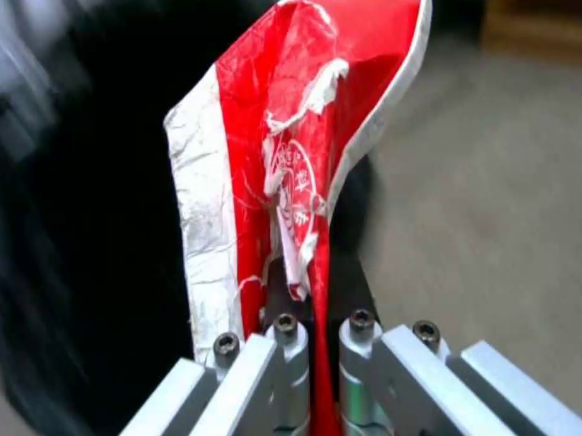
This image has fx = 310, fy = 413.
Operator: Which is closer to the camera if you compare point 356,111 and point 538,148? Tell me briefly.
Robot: Closer: point 356,111
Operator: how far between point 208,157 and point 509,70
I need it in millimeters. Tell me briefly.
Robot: Around 1221 millimetres.
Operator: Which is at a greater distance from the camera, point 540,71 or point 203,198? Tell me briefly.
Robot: point 540,71
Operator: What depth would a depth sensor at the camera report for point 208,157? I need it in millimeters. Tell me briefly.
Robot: Roughly 118 millimetres.
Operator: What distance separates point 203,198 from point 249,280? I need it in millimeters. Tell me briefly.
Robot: Roughly 29 millimetres.
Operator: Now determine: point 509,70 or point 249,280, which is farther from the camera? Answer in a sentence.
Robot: Point 509,70, it's more distant.
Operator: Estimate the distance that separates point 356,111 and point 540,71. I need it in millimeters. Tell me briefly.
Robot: roughly 1184 millimetres
